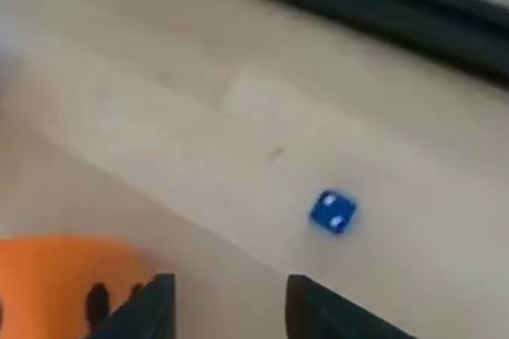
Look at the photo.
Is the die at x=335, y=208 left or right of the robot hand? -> Right!
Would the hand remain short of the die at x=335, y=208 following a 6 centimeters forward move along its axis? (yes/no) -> yes
